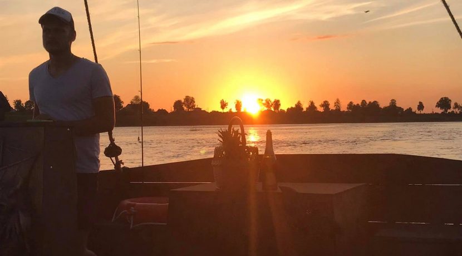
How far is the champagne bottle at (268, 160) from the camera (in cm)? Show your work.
Edges: (267, 129), (271, 191)
Actual size: about 37.7 cm
Size in pixels = sqrt((271 - 267)^2 + (191 - 129)^2) = 62 px
Focal length: about 590 px
Depth = focal length * actual size / size in pixels = 590 * 37.7 / 62 = 358.8 cm
